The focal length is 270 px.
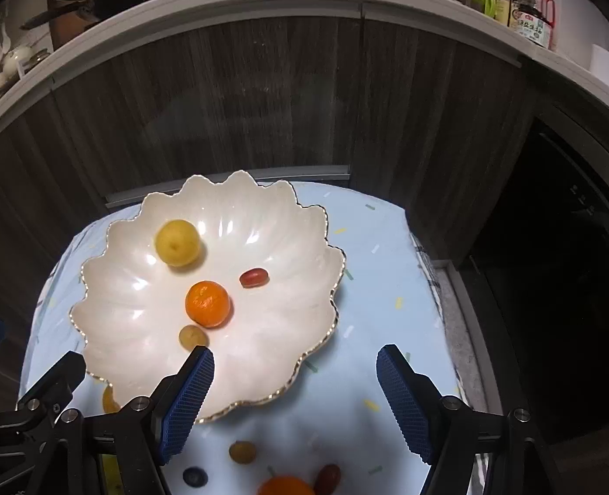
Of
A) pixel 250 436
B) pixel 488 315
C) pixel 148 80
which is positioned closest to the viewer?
pixel 250 436

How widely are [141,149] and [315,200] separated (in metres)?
0.37

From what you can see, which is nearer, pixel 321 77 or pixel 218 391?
pixel 218 391

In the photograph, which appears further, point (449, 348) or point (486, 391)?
point (486, 391)

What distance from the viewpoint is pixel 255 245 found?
314mm

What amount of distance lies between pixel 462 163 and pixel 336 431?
1.936 feet

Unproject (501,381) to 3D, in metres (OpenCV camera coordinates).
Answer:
(0.534, 0.336, 0.508)

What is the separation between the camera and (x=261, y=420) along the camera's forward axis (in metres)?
0.20

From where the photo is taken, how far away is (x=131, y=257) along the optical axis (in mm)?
280

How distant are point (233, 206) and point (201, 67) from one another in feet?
0.88

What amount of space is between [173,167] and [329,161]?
31.7cm

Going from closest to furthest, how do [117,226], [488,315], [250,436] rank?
[250,436] < [117,226] < [488,315]

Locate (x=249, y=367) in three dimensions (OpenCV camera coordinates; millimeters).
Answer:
(-49, 107, 221)

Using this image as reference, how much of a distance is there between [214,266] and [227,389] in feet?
0.48

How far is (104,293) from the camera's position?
0.24 m

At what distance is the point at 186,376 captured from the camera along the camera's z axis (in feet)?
0.27

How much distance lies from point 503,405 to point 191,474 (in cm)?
74.5

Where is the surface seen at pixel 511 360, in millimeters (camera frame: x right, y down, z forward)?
(528, 263, 484)

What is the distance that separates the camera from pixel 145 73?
331 mm

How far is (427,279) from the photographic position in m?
0.28

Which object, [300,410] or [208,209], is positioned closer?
[300,410]

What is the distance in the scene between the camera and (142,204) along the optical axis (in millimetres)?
292

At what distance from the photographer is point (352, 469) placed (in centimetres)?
16.4
